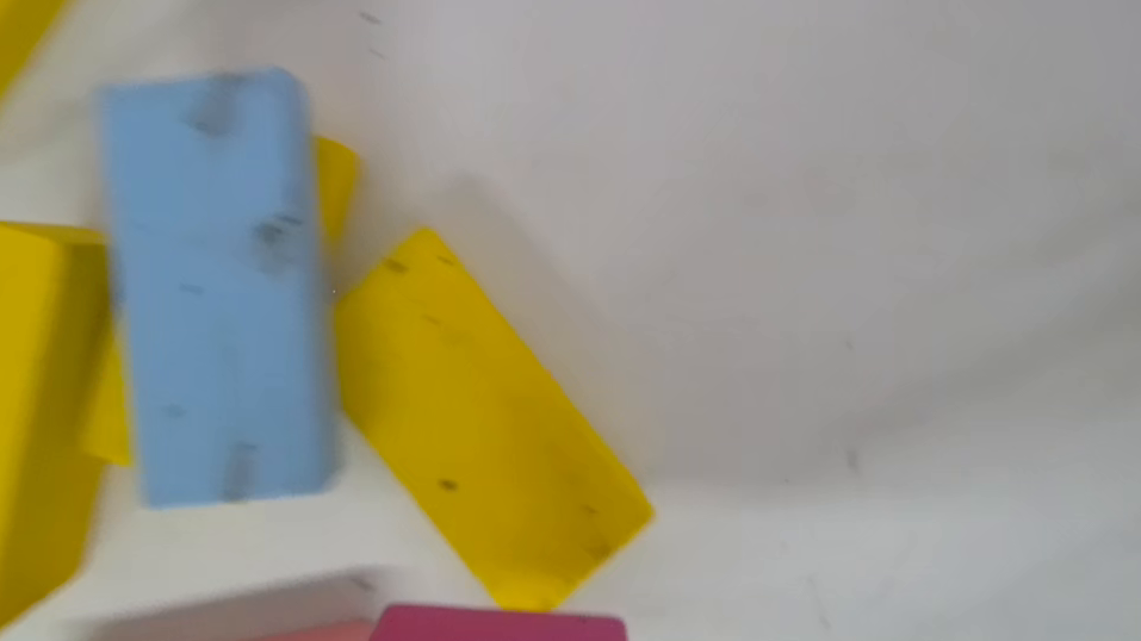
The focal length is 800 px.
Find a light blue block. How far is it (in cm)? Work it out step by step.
Position in the image: (206, 145)
Endpoints: (116, 299), (326, 277)
Size in pixels = √((326 - 116)² + (299 - 277)²) = 211 px
Actual size ≈ 3.2 cm
Distance from the camera = focal length · actual size / size in pixels = 800 · 3.2 / 211 = 12.1 cm
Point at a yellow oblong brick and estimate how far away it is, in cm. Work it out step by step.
Position in the image: (460, 408)
Endpoints: (359, 284), (591, 573)
Size in pixels = √((591 - 359)² + (573 - 284)²) = 371 px
Actual size ≈ 6.0 cm
Distance from the camera = focal length · actual size / size in pixels = 800 · 6.0 / 371 = 12.9 cm
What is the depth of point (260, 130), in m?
0.12
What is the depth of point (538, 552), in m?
0.14
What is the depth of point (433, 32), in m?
0.15
